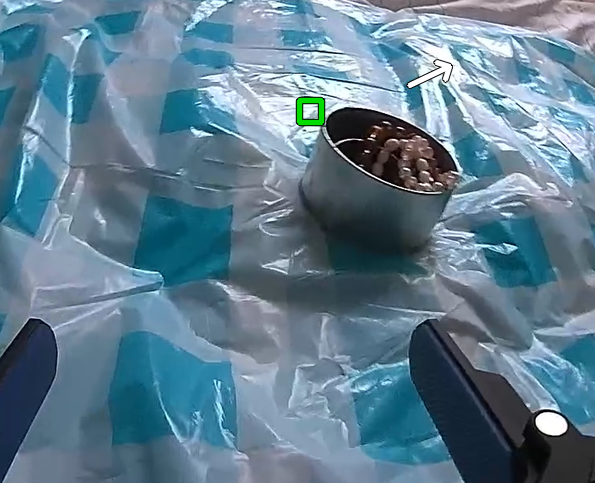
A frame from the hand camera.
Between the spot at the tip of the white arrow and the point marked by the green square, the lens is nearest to the point marked by the green square.
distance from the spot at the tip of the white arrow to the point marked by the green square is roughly 9 inches
